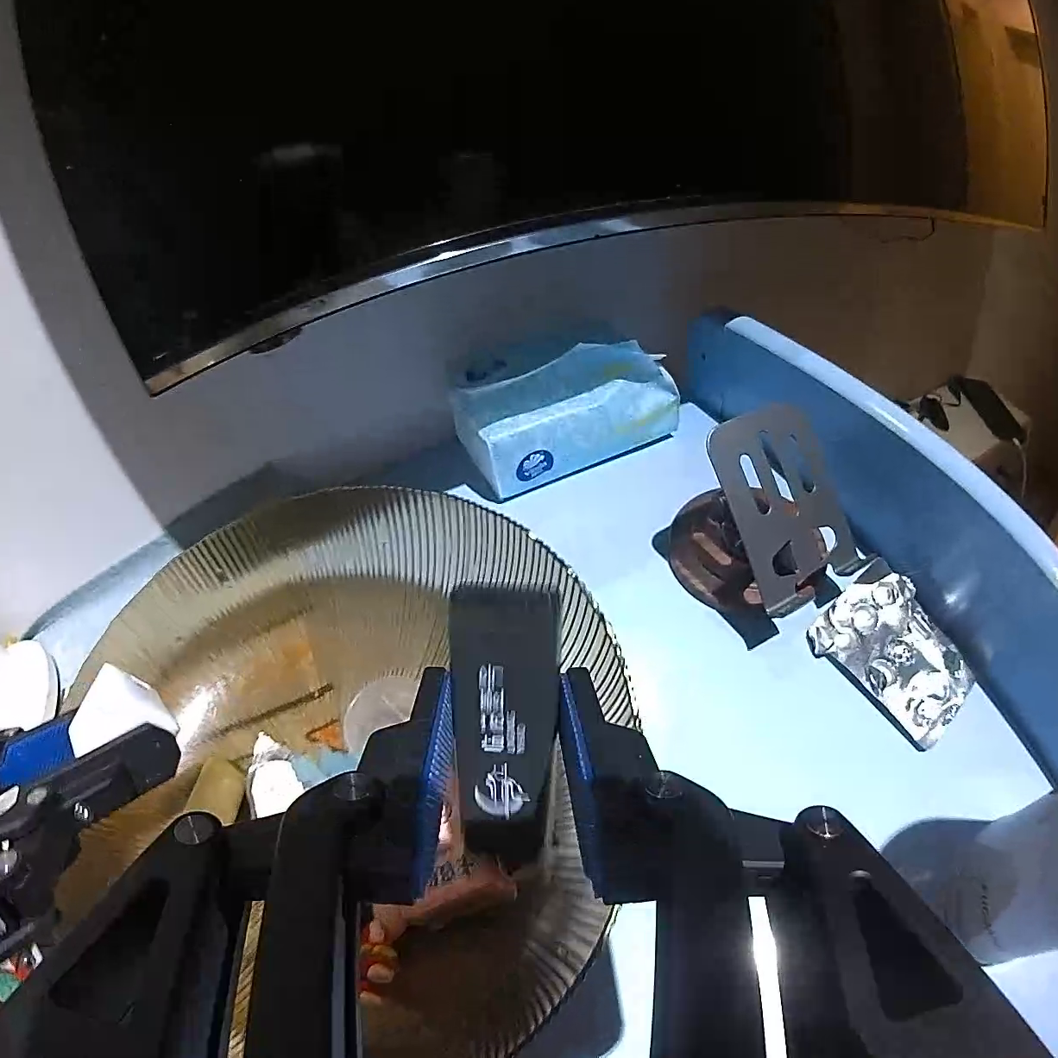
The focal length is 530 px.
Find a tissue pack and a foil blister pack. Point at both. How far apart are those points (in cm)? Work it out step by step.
Tissue pack: pixel (563, 420), depth: about 31.4 cm
Foil blister pack: pixel (891, 662), depth: about 20.6 cm
Gap across the image: about 20.4 cm
Depth gap = 31.4 - 20.6 = 10.8 cm
Total distance = sqrt(gap across the image^2 + depth gap^2) = sqrt(20.4^2 + 10.8^2) = 23.1 cm
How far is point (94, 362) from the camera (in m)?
0.246
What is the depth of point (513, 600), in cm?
12.2
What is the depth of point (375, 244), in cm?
18.7
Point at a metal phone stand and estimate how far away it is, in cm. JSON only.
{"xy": [779, 506], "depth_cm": 22.4}
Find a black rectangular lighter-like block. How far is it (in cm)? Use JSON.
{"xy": [500, 696], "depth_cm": 11.4}
